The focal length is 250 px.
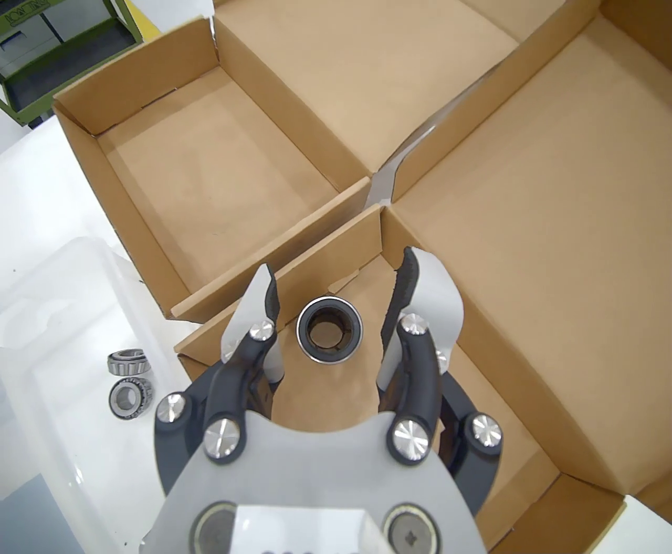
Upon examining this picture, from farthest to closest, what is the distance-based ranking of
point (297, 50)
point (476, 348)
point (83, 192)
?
point (83, 192) → point (297, 50) → point (476, 348)

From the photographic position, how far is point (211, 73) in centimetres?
34.4

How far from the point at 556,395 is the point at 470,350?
0.07m

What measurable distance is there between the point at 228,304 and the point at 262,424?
0.18 meters

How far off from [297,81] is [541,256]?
10.82 inches

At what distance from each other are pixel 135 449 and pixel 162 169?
0.999 ft

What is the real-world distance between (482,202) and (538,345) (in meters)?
0.12

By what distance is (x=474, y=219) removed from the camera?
0.19 meters

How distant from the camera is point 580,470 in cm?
19.0

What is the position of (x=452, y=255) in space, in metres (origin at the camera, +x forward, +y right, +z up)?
(0.199, 0.097, 0.007)

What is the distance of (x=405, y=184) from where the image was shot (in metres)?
0.20

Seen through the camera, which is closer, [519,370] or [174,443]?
[174,443]

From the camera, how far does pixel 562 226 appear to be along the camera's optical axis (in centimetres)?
16.8

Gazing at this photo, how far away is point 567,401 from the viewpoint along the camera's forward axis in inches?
6.76

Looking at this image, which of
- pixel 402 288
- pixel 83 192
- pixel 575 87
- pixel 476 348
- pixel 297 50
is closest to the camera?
pixel 402 288

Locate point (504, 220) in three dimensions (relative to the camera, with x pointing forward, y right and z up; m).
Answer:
(0.183, 0.129, 0.033)

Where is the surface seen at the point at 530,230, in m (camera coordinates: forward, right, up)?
(0.176, 0.145, 0.025)

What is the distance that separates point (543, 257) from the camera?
17.4 centimetres

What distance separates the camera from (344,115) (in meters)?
0.24

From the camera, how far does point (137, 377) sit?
0.23 metres

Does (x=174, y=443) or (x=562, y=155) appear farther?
(x=562, y=155)

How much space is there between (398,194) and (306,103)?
138 mm

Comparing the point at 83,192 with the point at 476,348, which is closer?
the point at 476,348
